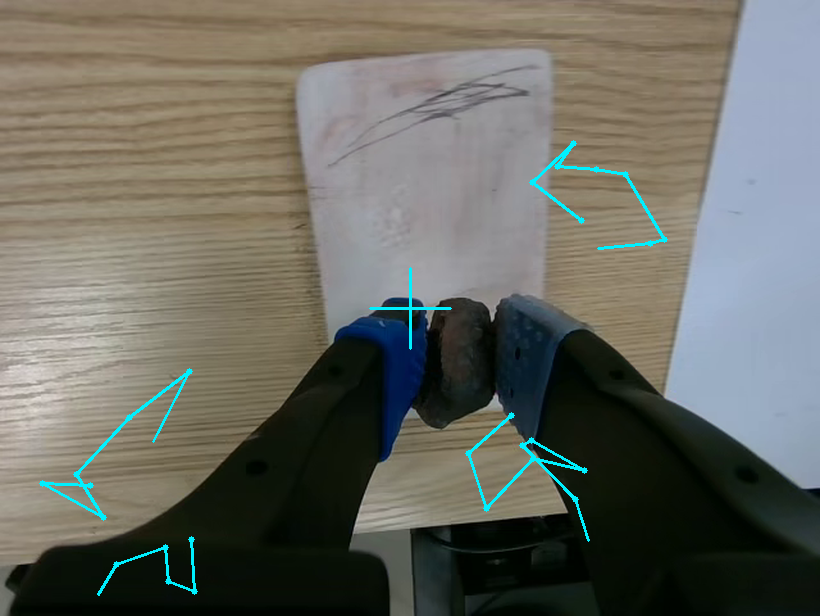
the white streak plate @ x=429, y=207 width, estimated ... 6 cm.
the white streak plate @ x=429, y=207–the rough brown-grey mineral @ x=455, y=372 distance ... 4 cm.
